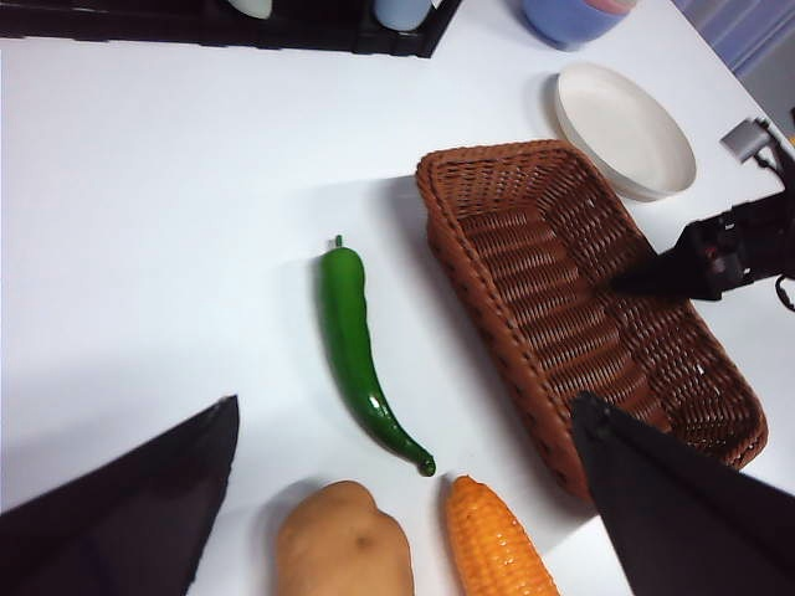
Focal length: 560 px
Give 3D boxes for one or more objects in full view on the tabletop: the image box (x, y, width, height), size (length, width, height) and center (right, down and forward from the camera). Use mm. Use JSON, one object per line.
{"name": "green chili pepper", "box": [319, 236, 117, 241], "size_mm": [161, 40, 30], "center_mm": [-22, 41, 369]}

